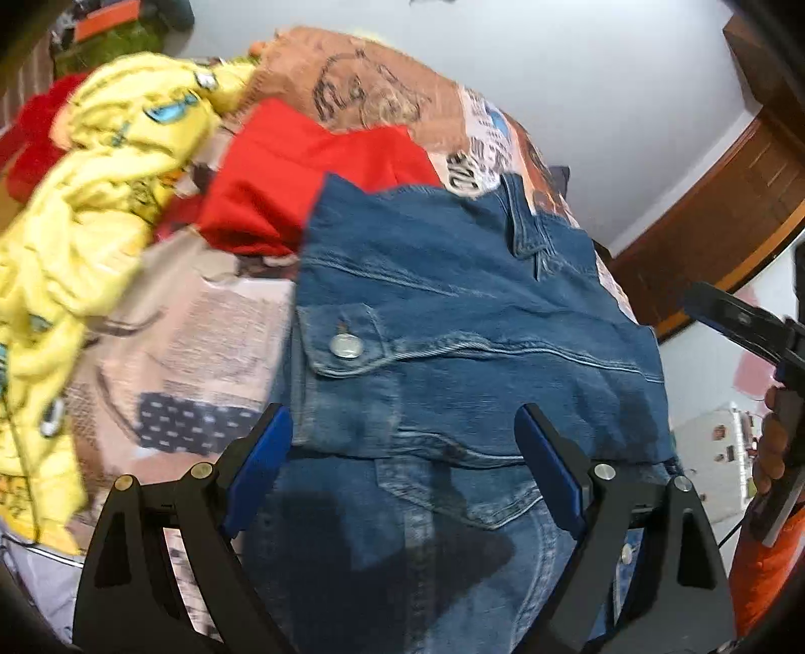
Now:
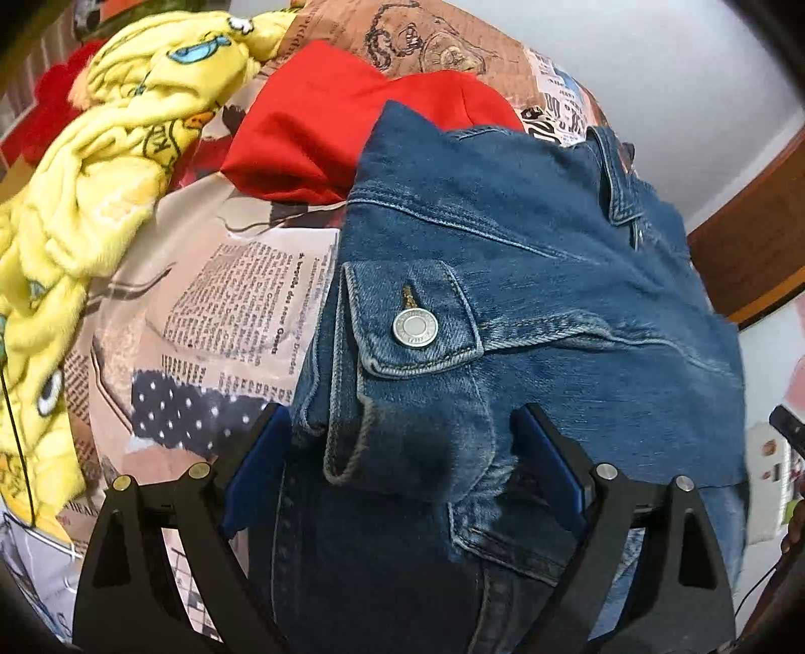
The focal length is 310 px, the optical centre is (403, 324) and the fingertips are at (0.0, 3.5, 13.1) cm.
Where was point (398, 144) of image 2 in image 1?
[335, 211]
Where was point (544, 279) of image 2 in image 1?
[443, 311]
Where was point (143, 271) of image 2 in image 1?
[136, 313]
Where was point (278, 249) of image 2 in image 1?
[246, 296]
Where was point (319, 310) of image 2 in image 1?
[280, 342]
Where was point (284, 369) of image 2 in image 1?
[259, 385]
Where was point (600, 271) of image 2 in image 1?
[493, 301]
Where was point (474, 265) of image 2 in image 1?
[390, 304]
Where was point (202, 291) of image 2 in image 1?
[190, 329]
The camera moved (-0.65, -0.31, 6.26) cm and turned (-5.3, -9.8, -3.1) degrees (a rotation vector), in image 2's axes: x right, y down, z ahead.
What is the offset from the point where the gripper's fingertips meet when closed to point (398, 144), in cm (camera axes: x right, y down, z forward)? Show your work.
Match in image 1: (335, 211)
Lens distortion: too large to triangulate
Depth by eye ≈ 16.8 cm
Right of the camera ≈ -0.3 cm
Down from the camera ≈ -11.1 cm
Offset = (right, down, depth) - fingertips = (-0.3, -11.1, 16.8) - (0.0, 3.5, 13.1) = (-0.3, -14.6, 3.7) cm
Between the fingers? no
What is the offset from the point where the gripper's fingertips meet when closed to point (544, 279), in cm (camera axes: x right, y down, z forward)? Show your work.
Match in image 1: (443, 311)
Lens distortion: too large to triangulate
Depth by eye ≈ 14.3 cm
Right of the camera ≈ 7.1 cm
Down from the camera ≈ -2.2 cm
Offset = (right, down, depth) - fingertips = (7.1, -2.2, 14.3) - (0.0, 3.5, 13.1) = (7.1, -5.7, 1.2) cm
Between the fingers? no
